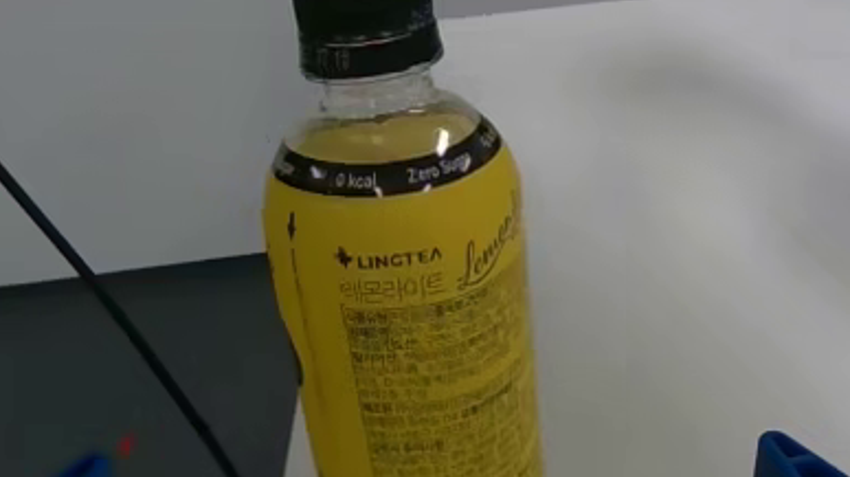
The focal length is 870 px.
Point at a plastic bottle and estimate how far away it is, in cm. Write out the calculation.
Position in the image: (414, 352)
Endpoints: (289, 333), (528, 313)
Size in the image = √((528 − 289)² + (333 − 313)²) = 240 px
True size ≈ 5.8 cm
Depth = focal length × true size / size in the image = 870 × 5.8 / 240 = 21.0 cm
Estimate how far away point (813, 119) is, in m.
0.613
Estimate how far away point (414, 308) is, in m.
0.189
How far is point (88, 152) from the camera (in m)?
1.860
